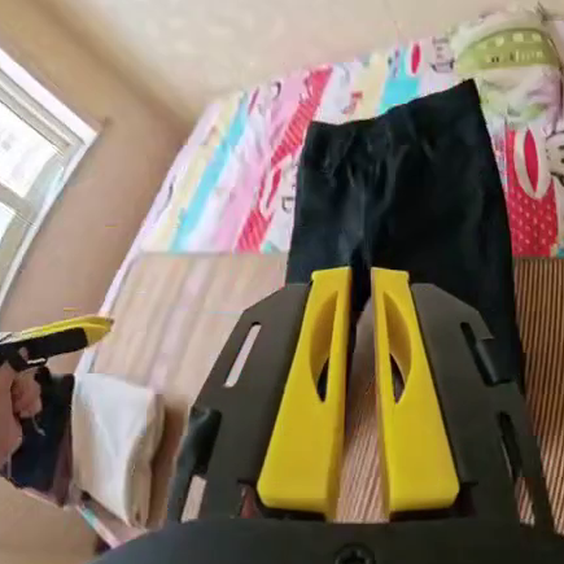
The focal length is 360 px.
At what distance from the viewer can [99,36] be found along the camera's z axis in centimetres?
140.1

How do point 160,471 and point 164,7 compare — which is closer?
point 160,471

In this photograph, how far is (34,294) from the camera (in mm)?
1446

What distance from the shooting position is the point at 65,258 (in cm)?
153.3

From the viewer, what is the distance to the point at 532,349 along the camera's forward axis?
1.352 feet

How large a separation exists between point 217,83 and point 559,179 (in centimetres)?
140.9

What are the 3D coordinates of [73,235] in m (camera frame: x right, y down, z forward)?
(-0.976, -0.209, 1.549)

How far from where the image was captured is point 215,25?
117.5 cm

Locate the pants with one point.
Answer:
(405,191)

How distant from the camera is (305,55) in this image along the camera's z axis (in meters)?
1.159

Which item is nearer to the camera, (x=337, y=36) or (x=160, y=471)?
(x=160, y=471)

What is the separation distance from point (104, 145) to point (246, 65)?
793 millimetres

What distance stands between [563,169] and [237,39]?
1219 mm

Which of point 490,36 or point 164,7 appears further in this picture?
point 164,7

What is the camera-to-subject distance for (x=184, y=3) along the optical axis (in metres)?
1.121

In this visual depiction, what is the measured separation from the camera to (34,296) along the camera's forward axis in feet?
4.735

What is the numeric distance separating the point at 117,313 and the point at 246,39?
1.073m

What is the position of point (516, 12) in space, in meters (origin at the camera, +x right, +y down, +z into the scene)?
(0.584, -0.729, 0.654)
